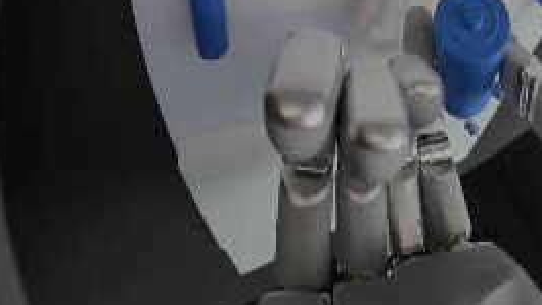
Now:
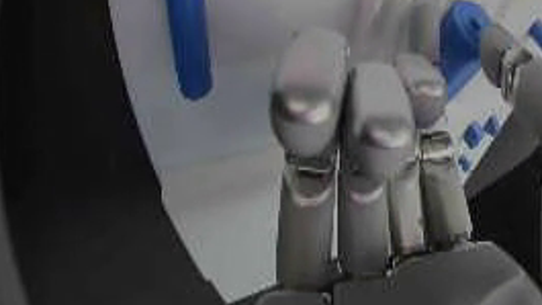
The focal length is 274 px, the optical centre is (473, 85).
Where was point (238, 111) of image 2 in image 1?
[252, 76]
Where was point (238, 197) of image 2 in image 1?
[252, 163]
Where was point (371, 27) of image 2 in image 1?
out of view
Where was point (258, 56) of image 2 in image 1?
[273, 20]
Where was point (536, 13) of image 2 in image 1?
out of view
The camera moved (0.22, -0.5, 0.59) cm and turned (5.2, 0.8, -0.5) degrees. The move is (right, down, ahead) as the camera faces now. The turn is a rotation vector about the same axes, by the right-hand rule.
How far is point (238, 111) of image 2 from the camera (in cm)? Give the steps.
Same point in image 1: (252, 76)
Lens distortion: too large to triangulate
Depth by eye ≈ 11.0 cm
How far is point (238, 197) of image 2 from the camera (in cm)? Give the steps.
Same point in image 1: (252, 163)
Lens distortion: too large to triangulate
Depth by eye ≈ 14.0 cm
